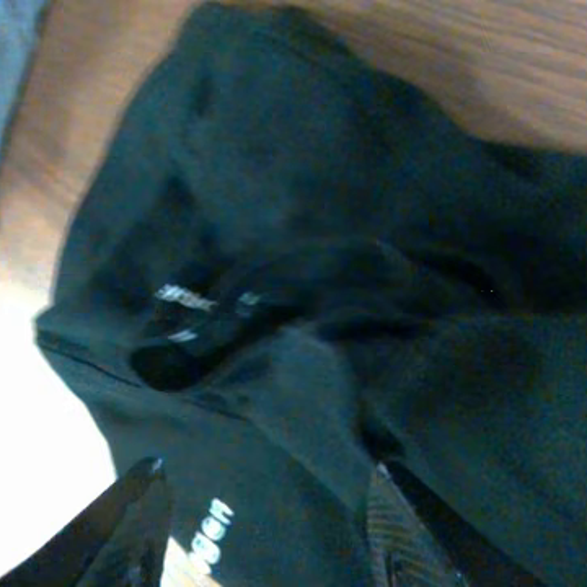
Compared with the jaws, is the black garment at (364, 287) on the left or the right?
Right for the black garment at (364, 287).
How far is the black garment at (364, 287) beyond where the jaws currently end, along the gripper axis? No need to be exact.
9 cm or so.
